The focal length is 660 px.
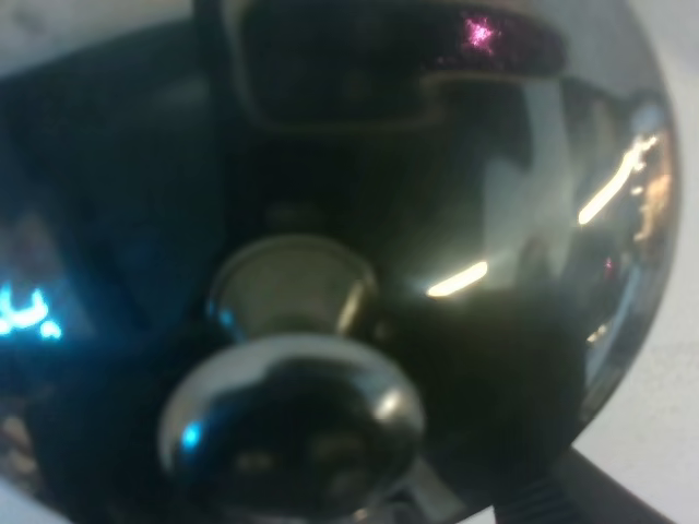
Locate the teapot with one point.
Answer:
[459, 251]

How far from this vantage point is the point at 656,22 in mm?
141

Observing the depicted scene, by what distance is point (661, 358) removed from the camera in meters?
0.18

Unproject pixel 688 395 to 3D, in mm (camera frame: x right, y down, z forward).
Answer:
(94, 38, 185)

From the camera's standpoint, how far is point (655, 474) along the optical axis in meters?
0.20

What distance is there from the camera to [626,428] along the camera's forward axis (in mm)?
189

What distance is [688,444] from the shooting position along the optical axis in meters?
0.19

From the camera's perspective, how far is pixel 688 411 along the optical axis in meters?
0.19

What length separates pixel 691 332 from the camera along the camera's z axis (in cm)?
17.6

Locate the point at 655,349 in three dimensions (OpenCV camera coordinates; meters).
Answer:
(0.081, 0.024, 0.177)

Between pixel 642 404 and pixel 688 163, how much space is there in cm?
7.0

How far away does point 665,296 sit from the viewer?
0.17 m
